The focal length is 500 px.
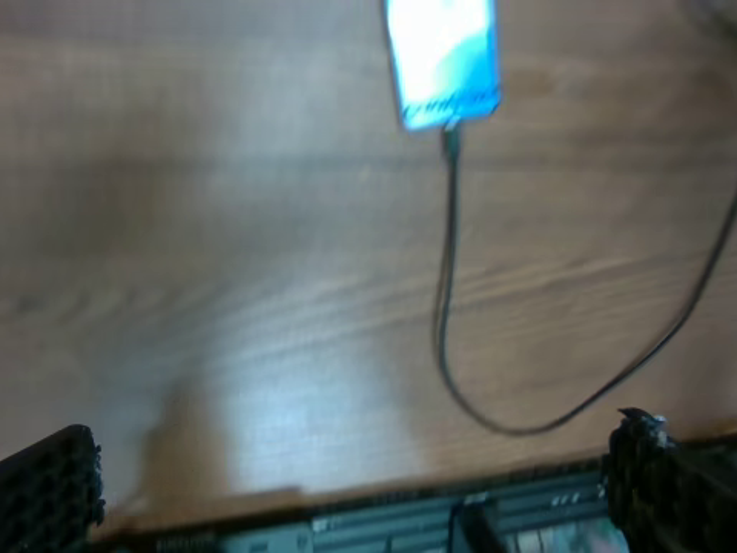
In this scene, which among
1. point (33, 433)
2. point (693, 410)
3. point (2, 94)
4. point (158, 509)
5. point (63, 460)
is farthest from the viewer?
point (693, 410)

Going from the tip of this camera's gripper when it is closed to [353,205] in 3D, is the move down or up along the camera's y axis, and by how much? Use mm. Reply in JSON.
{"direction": "up", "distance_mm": 88}

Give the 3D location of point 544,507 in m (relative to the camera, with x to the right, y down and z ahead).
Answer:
(0.174, 0.230, 0.504)

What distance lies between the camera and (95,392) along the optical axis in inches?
14.16

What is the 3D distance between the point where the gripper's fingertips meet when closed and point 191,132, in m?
0.293

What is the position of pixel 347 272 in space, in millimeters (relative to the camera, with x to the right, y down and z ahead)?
(-17, -3, 388)

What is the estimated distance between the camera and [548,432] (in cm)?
48.6

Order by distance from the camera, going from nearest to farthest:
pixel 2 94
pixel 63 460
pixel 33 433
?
pixel 63 460, pixel 2 94, pixel 33 433

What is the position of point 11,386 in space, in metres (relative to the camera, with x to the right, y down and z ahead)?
(-0.258, 0.079, 0.342)

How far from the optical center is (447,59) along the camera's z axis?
0.358 meters

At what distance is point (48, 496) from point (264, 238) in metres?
0.298

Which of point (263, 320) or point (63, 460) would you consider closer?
point (63, 460)

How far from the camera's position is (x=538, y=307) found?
445 mm

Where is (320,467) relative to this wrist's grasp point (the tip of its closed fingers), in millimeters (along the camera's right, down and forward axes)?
(-36, 131, 334)

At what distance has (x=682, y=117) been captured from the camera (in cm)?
43.5

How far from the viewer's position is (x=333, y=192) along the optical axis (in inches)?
14.52

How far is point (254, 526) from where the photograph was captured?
423 mm

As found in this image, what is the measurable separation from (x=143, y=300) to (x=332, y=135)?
18.1 centimetres

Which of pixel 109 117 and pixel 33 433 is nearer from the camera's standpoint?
pixel 109 117

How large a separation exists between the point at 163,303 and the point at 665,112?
0.433m

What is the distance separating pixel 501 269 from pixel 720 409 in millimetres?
321

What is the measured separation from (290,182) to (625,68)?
0.929 ft

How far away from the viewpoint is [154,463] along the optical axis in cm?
38.7

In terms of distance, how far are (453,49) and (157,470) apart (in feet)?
1.289

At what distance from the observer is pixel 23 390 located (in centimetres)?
34.5

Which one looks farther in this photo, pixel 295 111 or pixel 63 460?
pixel 295 111

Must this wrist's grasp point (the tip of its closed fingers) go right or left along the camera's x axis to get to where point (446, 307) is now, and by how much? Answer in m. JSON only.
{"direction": "right", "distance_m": 0.070}
